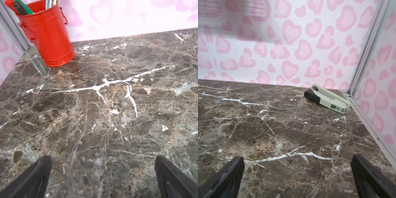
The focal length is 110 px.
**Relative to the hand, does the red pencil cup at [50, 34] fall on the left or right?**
left

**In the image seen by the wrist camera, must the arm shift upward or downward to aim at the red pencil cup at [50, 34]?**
up

